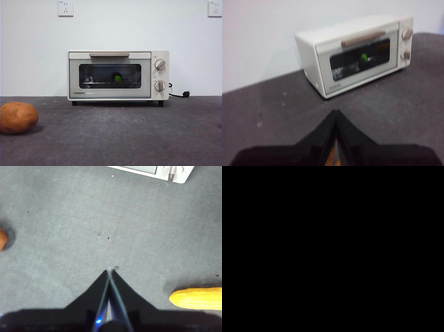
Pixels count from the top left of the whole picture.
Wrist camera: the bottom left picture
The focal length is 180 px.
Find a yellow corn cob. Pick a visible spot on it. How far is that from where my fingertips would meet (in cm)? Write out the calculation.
Where the fingertips would meet: pixel (110, 274), depth ~ 13.4 cm
Yellow corn cob: pixel (203, 299), depth ~ 34.9 cm
Ahead = object depth - fingertip depth = 34.9 - 13.4 = 21.5 cm
Right of the fingertips ~ 17.9 cm
Down from the fingertips ~ 9.0 cm
Distance = sqrt(ahead**2 + right**2 + down**2) = sqrt(21.5**2 + 17.9**2 + 9.0**2) = 29.4 cm
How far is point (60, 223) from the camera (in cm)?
44.9
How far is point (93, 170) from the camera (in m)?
0.458
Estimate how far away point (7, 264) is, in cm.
45.0
